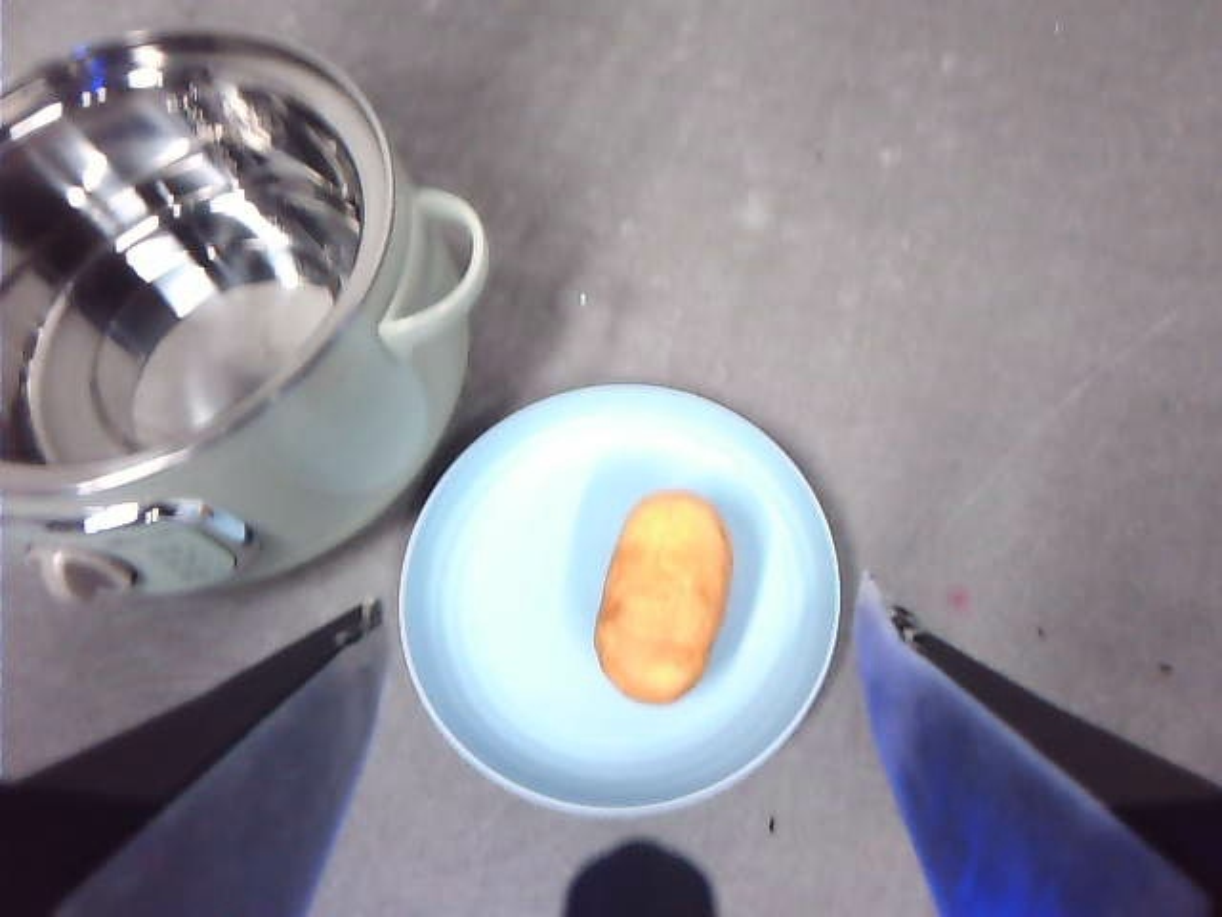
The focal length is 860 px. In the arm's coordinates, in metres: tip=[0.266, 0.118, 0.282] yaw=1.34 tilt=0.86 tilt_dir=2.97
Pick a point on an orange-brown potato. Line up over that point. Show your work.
Orange-brown potato: pixel (663, 595)
Spot straight below the gripper: (657, 806)
Error right in the picture ≈ 0.004 m
Error up in the picture ≈ 0.075 m
Picture right, in the arm's axes = (cos(yaw), sin(yaw)) = (cos(1.34), sin(1.34)) = (0.229, 0.973)
Picture up, in the arm's axes = (-sin(yaw), cos(yaw)) = (-0.973, 0.229)
Move = error right × picture right + error up × picture up = 0.004 × (0.229, 0.973) + 0.075 × (-0.973, 0.229) = (-0.072, 0.021) m
Goal = tip + move = (0.266, 0.118) + (-0.072, 0.021) = (0.194, 0.139) m
Distance to move = √((-0.072)² + 0.021²) = 0.075 m
Already lined up (within 0.02 m)? 0.075 ≥ 0.02, so no
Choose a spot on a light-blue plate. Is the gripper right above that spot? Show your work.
Light-blue plate: pixel (499, 612)
Spot straight below the gripper: (657, 806)
Error right in the picture ≈ -0.074 m
Error up in the picture ≈ 0.085 m
Picture right, in the arm's axes = (cos(yaw), sin(yaw)) = (cos(1.34), sin(1.34)) = (0.229, 0.973)
Picture up, in the arm's axes = (-sin(yaw), cos(yaw)) = (-0.973, 0.229)
Move = error right × picture right + error up × picture up = -0.074 × (0.229, 0.973) + 0.085 × (-0.973, 0.229) = (-0.100, -0.053) m
Goal = tip + move = (0.266, 0.118) + (-0.100, -0.053) = (0.166, 0.065) m
Distance to move = √((-0.100)² + (-0.053)²) = 0.113 m
Lined up (within 0.02 m)? 0.113 ≥ 0.02, so no
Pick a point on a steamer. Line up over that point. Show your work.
Steamer: pixel (212, 308)
Spot straight below the gripper: (657, 806)
Error right in the picture ≈ -0.240 m
Error up in the picture ≈ 0.249 m
Picture right, in the arm's axes = (cos(yaw), sin(yaw)) = (cos(1.34), sin(1.34)) = (0.229, 0.973)
Picture up, in the arm's axes = (-sin(yaw), cos(yaw)) = (-0.973, 0.229)
Move = error right × picture right + error up × picture up = -0.240 × (0.229, 0.973) + 0.249 × (-0.973, 0.229) = (-0.297, -0.176) m
Goal = tip + move = (0.266, 0.118) + (-0.297, -0.176) = (-0.031, -0.058) m
Distance to move = √((-0.297)² + (-0.176)²) = 0.345 m
Already lined up (within 0.02 m)? 0.345 ≥ 0.02, so no
